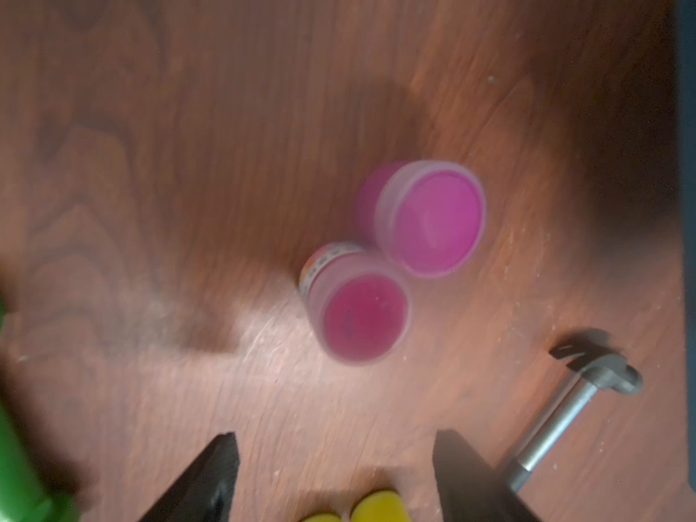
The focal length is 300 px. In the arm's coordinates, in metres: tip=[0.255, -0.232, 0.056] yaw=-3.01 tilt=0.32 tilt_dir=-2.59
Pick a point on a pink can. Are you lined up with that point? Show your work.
Pink can: pixel (422, 200)
Going straight down, the gripper lands at: (311, 363)
Gap right in the image ≈ 0.028 m
Gap up in the image ≈ 0.069 m
Image right, in the arm's axes = (cos(yaw), sin(yaw)) = (cos(-3.01), sin(-3.01)) = (-0.991, -0.131)
Image up, in the arm's axes = (-sin(yaw), cos(yaw)) = (0.131, -0.991)
Move = gap right × image right + gap up × image up = 0.028 × (-0.991, -0.131) + 0.069 × (0.131, -0.991) = (-0.019, -0.072) m
Target = tip + move = (0.255, -0.232) + (-0.019, -0.072) = (0.236, -0.304) m
Distance to move = √((-0.019)² + (-0.072)²) = 0.074 m
Lined up (within 0.02 m)? 0.074 ≥ 0.02, so no
